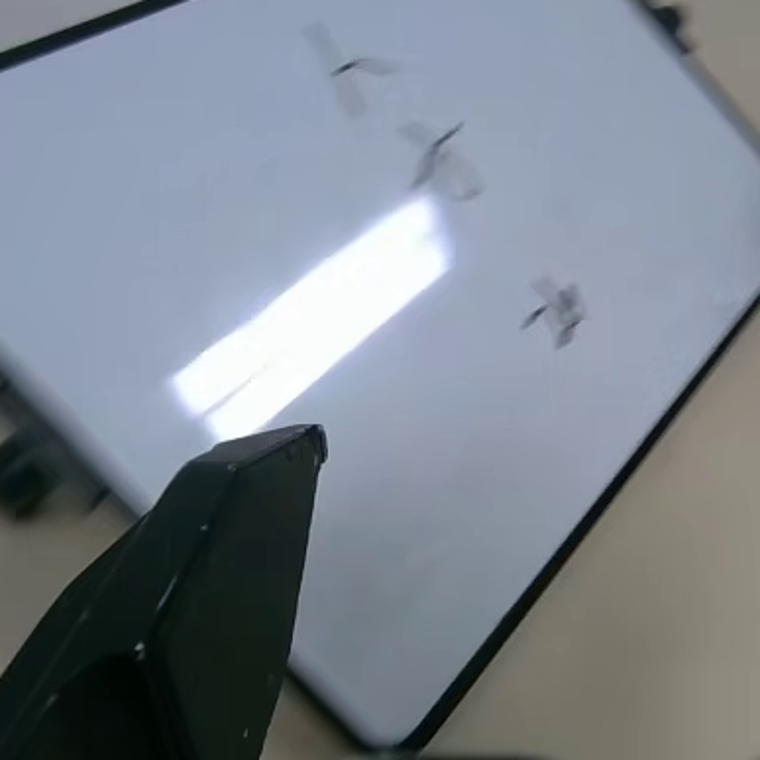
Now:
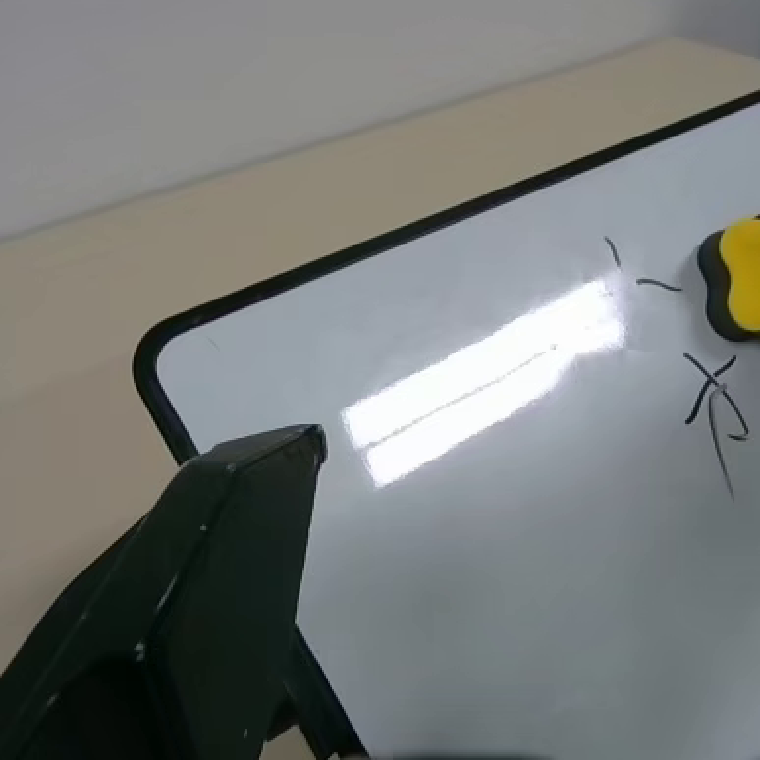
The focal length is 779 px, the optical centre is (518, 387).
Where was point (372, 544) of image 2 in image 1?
[143, 317]
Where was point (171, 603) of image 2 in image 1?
on the gripper
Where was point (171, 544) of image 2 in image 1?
on the gripper
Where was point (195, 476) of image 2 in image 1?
on the gripper
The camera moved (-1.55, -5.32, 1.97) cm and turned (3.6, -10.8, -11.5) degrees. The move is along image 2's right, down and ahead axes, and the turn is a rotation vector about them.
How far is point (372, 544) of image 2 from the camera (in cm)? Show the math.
Match in image 1: (143, 317)
Lens distortion: small
Without the rotation = (143, 317) rotated by (-3.6, 10.8, 11.5) degrees = (326, 315)
Shift in y = 315 - 544 = -229 px
Pixels from centre = 315 - 387 = -72 px
Depth = (focal length * move down - pixels from centre * move ahead) / shift = (779 * (-5.32) - (-72) * 1.97) / (-229) = (-4144.28 - (-141.84)) / (-229) = -4002.44 / (-229) = 17.5 cm
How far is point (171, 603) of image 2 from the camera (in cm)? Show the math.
Match in image 1: it moves with the camera, so can't triangulate
Depth by eye ≈ 6.2 cm
